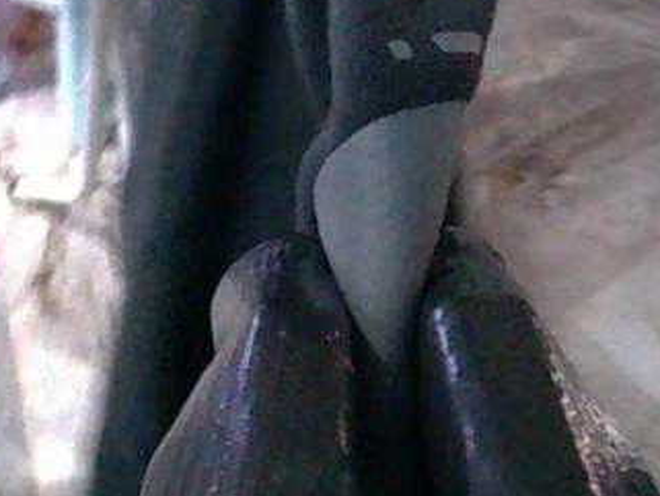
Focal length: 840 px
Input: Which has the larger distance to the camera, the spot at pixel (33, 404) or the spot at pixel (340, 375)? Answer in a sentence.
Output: Of the spot at pixel (33, 404) and the spot at pixel (340, 375), the camera is farther from the spot at pixel (33, 404).
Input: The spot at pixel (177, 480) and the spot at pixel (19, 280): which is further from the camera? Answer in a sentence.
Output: Of the spot at pixel (177, 480) and the spot at pixel (19, 280), the more distant from the viewpoint is the spot at pixel (19, 280).
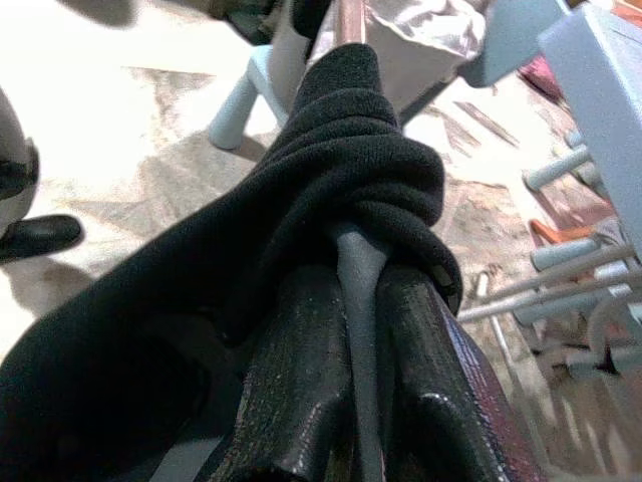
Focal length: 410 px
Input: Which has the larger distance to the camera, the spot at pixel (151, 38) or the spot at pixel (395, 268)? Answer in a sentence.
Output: Of the spot at pixel (151, 38) and the spot at pixel (395, 268), the camera is farther from the spot at pixel (151, 38).
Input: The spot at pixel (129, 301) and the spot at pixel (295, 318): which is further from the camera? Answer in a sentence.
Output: Of the spot at pixel (129, 301) and the spot at pixel (295, 318), the more distant from the viewpoint is the spot at pixel (129, 301).
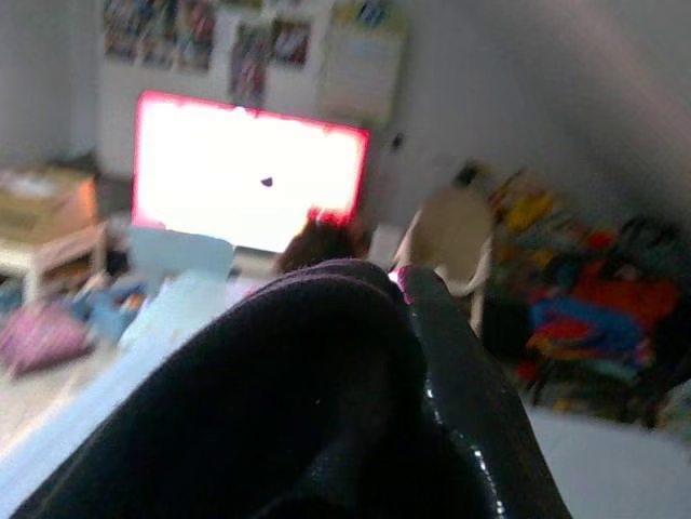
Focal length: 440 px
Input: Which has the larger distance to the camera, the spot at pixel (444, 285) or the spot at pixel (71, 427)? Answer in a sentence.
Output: Of the spot at pixel (444, 285) and the spot at pixel (71, 427), the camera is farther from the spot at pixel (71, 427).
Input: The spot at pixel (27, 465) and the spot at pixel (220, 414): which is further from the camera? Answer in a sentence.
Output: Of the spot at pixel (27, 465) and the spot at pixel (220, 414), the more distant from the viewpoint is the spot at pixel (27, 465).
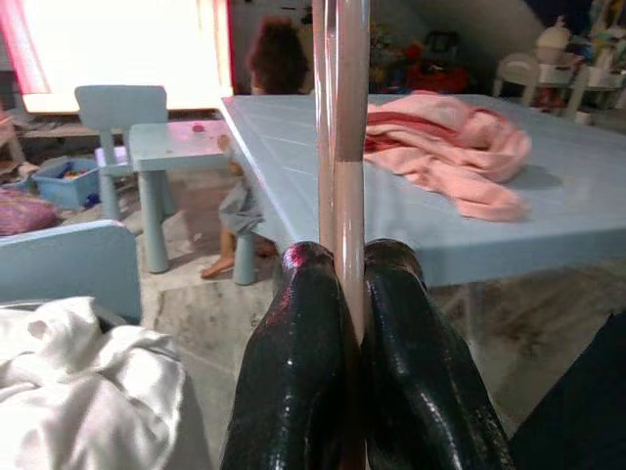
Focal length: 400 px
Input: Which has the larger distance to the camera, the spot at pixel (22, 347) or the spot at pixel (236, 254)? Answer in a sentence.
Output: Of the spot at pixel (22, 347) and the spot at pixel (236, 254), the camera is farther from the spot at pixel (236, 254).
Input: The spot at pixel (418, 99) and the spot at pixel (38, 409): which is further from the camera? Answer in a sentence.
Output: Of the spot at pixel (418, 99) and the spot at pixel (38, 409), the more distant from the viewpoint is the spot at pixel (418, 99).
